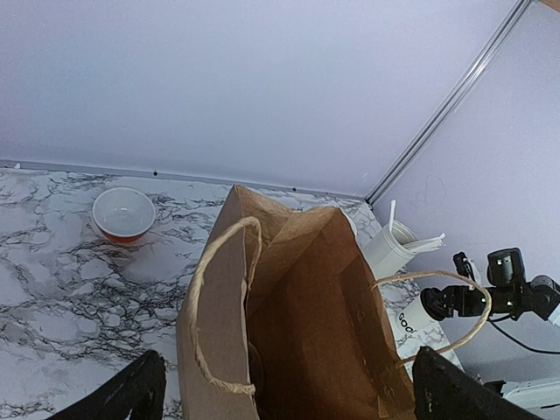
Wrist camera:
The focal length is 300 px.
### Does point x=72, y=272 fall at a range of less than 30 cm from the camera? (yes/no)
No

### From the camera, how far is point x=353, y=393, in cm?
24.2 cm

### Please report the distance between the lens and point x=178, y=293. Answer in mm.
481 mm

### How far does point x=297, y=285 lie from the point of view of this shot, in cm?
34.9 cm

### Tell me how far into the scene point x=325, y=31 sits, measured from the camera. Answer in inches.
21.3 in

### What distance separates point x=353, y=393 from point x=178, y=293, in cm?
34.8 cm

